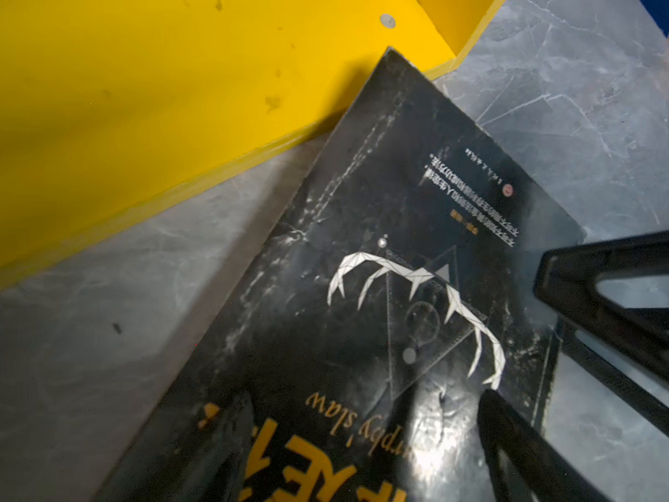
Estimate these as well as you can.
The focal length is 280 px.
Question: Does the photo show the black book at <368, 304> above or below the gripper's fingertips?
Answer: above

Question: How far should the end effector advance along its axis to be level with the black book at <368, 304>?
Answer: about 3.0 centimetres

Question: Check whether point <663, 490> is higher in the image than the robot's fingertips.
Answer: no

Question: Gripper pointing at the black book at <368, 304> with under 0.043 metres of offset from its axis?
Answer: yes

